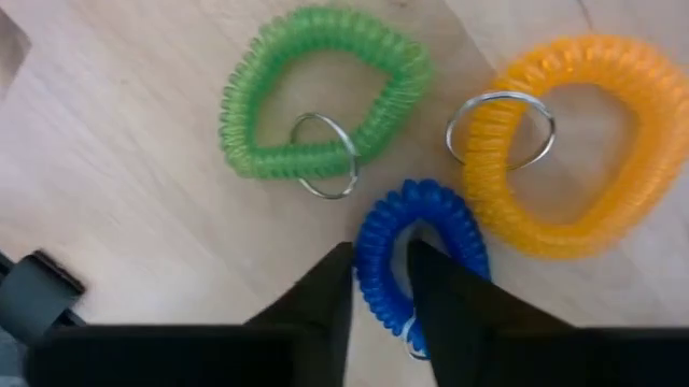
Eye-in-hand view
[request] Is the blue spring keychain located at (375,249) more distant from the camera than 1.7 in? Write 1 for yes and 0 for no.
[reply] 1
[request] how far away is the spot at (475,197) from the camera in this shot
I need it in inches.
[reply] 3.1 in
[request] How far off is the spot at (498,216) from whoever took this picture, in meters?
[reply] 0.079 m
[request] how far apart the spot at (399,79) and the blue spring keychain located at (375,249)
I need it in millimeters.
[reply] 42 mm
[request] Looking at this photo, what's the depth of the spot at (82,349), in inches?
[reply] 1.3 in
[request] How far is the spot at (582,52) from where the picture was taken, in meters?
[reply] 0.064 m
